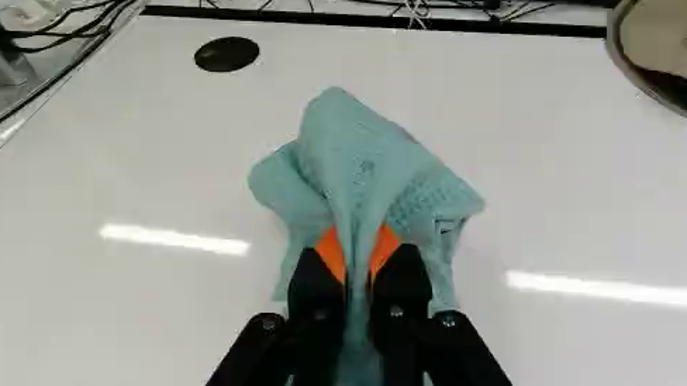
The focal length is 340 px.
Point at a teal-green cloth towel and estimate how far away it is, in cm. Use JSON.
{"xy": [356, 173], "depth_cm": 18.4}
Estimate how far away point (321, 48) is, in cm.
45.9
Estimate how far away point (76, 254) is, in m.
0.27
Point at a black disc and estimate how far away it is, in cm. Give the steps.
Position in the image: (224, 54)
Opposite edges: (196, 54), (258, 54)
Size in the image = 258 − 196 = 62 px
Actual size ≈ 8.2 cm
Depth = focal length × actual size ÷ size in the image = 340 × 8.2 ÷ 62 = 45.0 cm
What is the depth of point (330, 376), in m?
0.11
